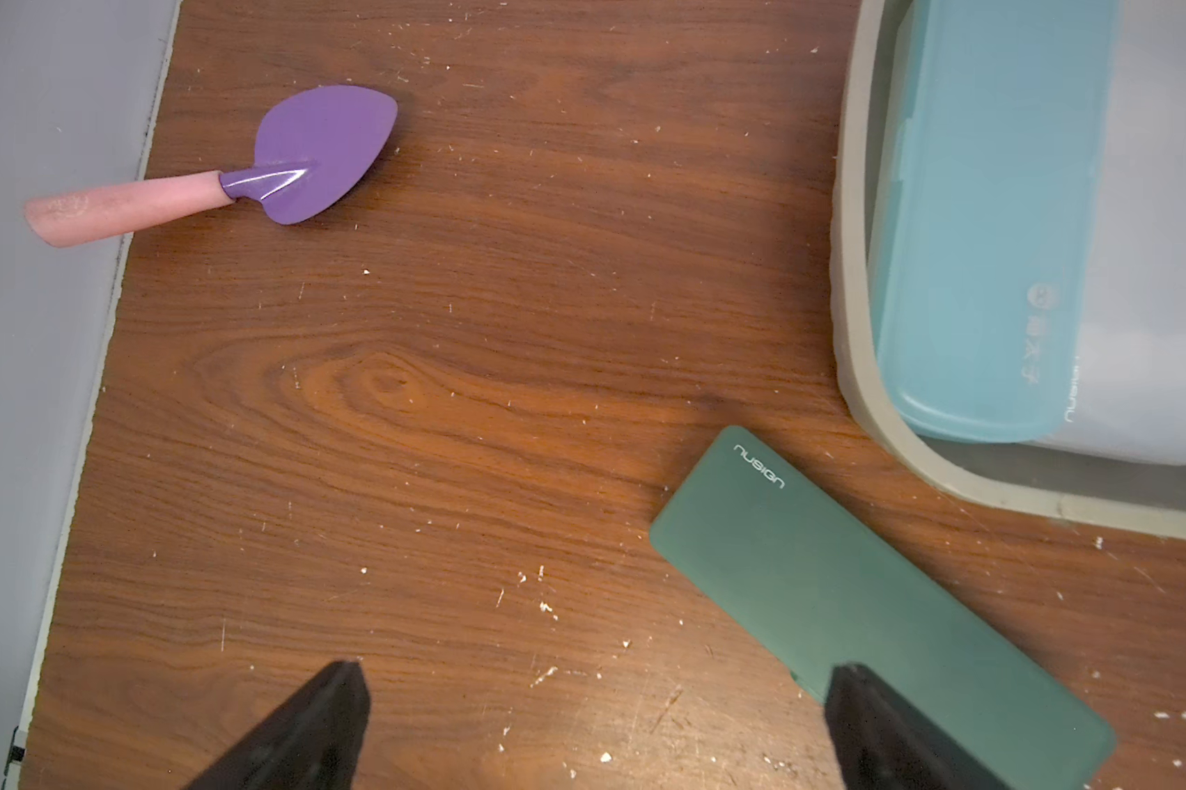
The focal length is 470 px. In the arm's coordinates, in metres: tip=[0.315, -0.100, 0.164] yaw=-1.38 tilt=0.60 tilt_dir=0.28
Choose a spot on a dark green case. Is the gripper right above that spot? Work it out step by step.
Dark green case: pixel (868, 606)
Where the gripper would land: (613, 537)
Gap right in the picture ≈ 0.113 m
Gap up in the picture ≈ -0.024 m
Picture right, in the arm's axes = (cos(yaw), sin(yaw)) = (cos(-1.38), sin(-1.38)) = (0.190, -0.982)
Picture up, in the arm's axes = (-sin(yaw), cos(yaw)) = (0.982, 0.190)
Move = gap right × picture right + gap up × picture up = 0.113 × (0.190, -0.982) + (-0.024) × (0.982, 0.190) = (-0.002, -0.116) m
New position = tip + move = (0.315, -0.100) + (-0.002, -0.116) = (0.313, -0.216) m
Length of the move = √((-0.002)² + (-0.116)²) = 0.116 m
Lined up (within 0.02 m)? 0.116 ≥ 0.02, so no
